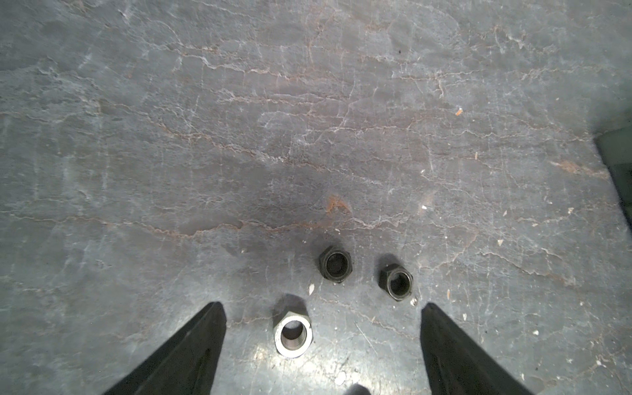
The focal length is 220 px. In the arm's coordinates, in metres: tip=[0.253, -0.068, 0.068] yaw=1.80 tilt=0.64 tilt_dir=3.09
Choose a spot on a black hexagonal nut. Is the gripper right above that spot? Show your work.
Black hexagonal nut: pixel (334, 261)
Spot straight below the gripper: (299, 282)
Gap right in the image ~ 0.024 m
Gap up in the image ~ 0.014 m
Image right, in the arm's axes = (cos(yaw), sin(yaw)) = (cos(1.80), sin(1.80)) = (-0.227, 0.974)
Image up, in the arm's axes = (-sin(yaw), cos(yaw)) = (-0.974, -0.227)
Move = gap right * image right + gap up * image up = 0.024 * (-0.227, 0.974) + 0.014 * (-0.974, -0.227) = (-0.019, 0.020) m
Target = tip + move = (0.253, -0.068) + (-0.019, 0.020) = (0.234, -0.048) m
Length of the move = sqrt((-0.019)**2 + 0.020**2) = 0.028 m
Lined up (within 0.02 m)? 0.028 >= 0.02, so no
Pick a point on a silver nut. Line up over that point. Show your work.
Silver nut: pixel (293, 329)
Spot straight below the gripper: (299, 282)
Gap right in the image ~ -0.004 m
Gap up in the image ~ -0.028 m
Image right, in the arm's axes = (cos(yaw), sin(yaw)) = (cos(1.80), sin(1.80)) = (-0.227, 0.974)
Image up, in the arm's axes = (-sin(yaw), cos(yaw)) = (-0.974, -0.227)
Move = gap right * image right + gap up * image up = -0.004 * (-0.227, 0.974) + (-0.028) * (-0.974, -0.227) = (0.028, 0.002) m
Target = tip + move = (0.253, -0.068) + (0.028, 0.002) = (0.281, -0.066) m
Length of the move = sqrt(0.028**2 + 0.002**2) = 0.028 m
Lined up before the move (within 0.02 m)? 0.028 >= 0.02, so no
